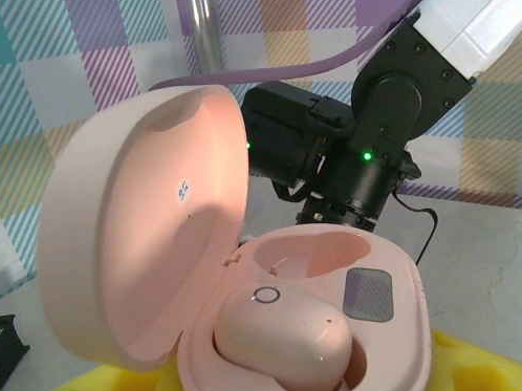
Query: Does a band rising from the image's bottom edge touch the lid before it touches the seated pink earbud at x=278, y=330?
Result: No
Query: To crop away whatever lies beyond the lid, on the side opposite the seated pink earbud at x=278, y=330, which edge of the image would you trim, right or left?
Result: Left
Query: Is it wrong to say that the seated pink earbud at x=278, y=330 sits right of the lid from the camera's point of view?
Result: No
